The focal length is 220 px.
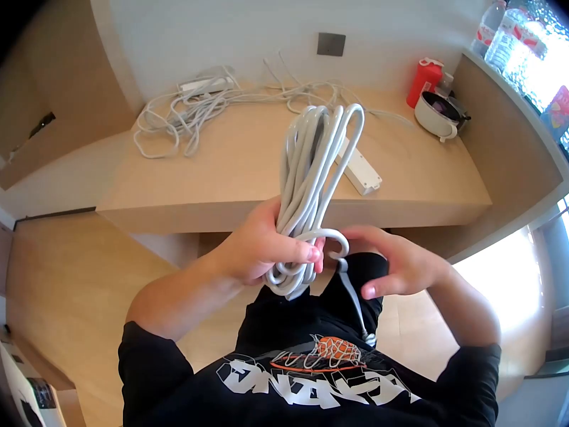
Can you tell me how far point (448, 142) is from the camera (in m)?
0.545

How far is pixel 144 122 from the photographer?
1.666 ft

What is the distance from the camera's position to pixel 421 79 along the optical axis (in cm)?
52.7

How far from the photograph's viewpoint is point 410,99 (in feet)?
2.035

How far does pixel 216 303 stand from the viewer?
0.240m

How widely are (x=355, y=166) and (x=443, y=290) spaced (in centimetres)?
30.5

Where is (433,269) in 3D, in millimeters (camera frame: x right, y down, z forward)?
(183, 67, 218)

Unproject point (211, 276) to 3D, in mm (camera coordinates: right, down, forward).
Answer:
(-77, 65, 214)

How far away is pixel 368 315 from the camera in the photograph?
20.21 inches

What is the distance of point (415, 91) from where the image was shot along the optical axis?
58.1 cm

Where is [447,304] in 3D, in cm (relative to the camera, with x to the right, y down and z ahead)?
(23.6, 12.8, 23.3)

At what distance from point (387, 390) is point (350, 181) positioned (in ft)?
1.278

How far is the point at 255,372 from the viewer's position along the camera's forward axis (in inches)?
9.21

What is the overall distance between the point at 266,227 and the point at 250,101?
0.510 m

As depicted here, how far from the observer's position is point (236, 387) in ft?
0.639

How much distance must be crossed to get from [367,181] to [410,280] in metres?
0.257
